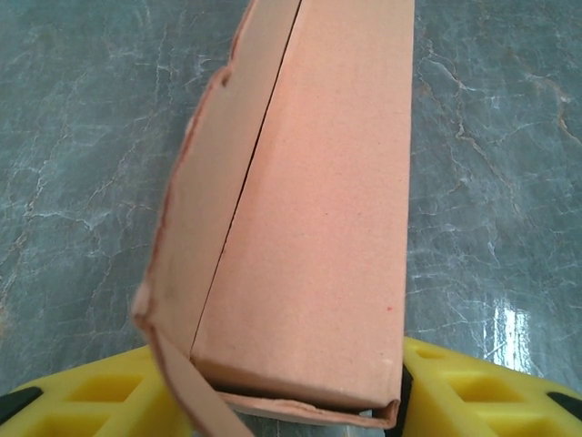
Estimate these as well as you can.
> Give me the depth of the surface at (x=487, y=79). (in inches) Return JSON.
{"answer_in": 9.9}
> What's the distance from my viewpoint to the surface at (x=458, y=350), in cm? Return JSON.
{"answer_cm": 16.1}
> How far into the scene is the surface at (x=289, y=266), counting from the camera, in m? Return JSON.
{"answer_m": 0.073}
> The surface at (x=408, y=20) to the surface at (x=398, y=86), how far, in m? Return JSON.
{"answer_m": 0.030}
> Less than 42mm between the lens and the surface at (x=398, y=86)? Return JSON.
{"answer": false}
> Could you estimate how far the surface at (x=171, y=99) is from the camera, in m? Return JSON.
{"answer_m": 0.252}
